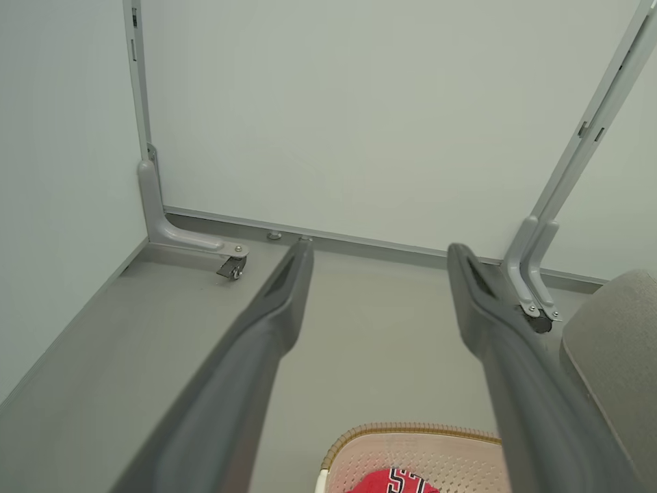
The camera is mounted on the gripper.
Q1. Camera distance of the spot at pixel (336,273)? In cm, please. Round it.
A1. Approximately 89 cm

Q2. How far apart are the spot at pixel (291,25) and the spot at pixel (395,139) in real space, point to point? In cm, please. Round it.
A2. Approximately 31 cm

Q3. What's the z-distance of the spot at pixel (291,25) from the camera? In cm, please. Round it.
A3. Approximately 63 cm

